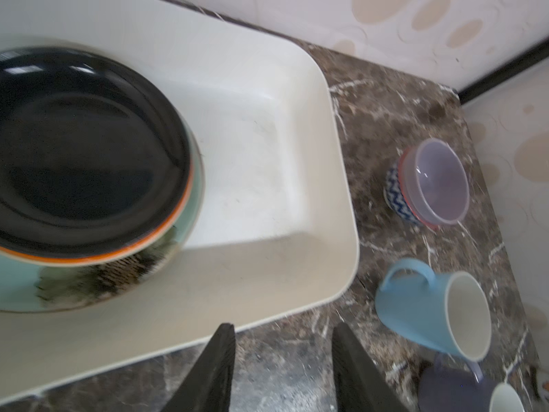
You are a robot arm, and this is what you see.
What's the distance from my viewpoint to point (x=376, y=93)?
around 42.9 cm
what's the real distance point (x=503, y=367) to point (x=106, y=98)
around 70.9 cm
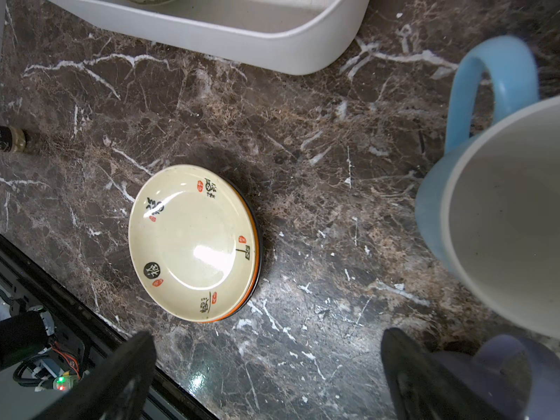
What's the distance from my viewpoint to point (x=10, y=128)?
around 35.2 cm
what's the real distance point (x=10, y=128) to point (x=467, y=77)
around 57.7 cm
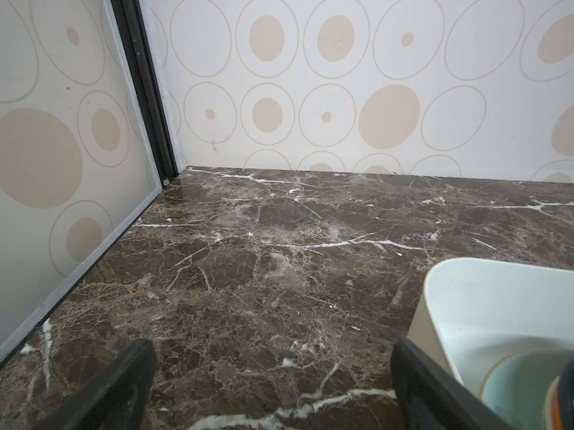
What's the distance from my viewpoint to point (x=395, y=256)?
around 30.0 cm
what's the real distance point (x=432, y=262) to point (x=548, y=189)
around 34.1 cm
